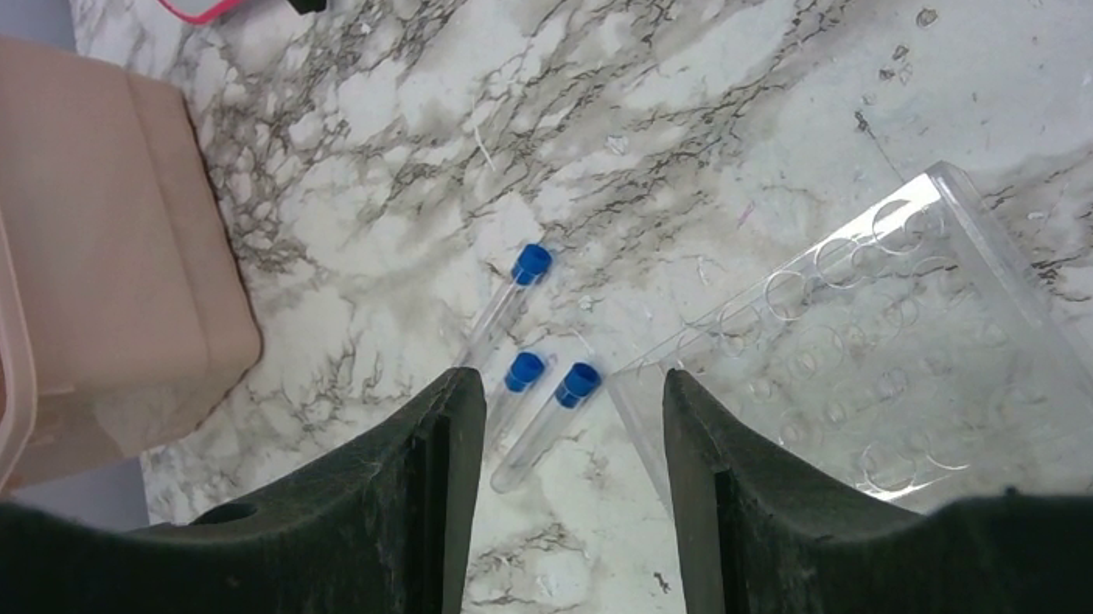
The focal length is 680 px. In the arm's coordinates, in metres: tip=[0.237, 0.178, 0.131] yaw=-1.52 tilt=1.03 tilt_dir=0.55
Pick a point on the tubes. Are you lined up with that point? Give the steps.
Tubes: at (515, 389)
Where the gripper would land if it went straight down: (787, 344)
Gap right in the image ≈ -0.128 m
Gap up in the image ≈ -0.027 m
Image right, in the arm's axes = (cos(yaw), sin(yaw)) = (cos(-1.52), sin(-1.52)) = (0.051, -0.999)
Image up, in the arm's axes = (-sin(yaw), cos(yaw)) = (0.999, 0.051)
Move = gap right * image right + gap up * image up = -0.128 * (0.051, -0.999) + (-0.027) * (0.999, 0.051) = (-0.034, 0.126) m
Goal = tip + move = (0.237, 0.178) + (-0.034, 0.126) = (0.203, 0.304) m
Distance to move = sqrt((-0.034)^2 + 0.126^2) = 0.131 m
Lined up (within 0.02 m)? 0.131 >= 0.02, so no
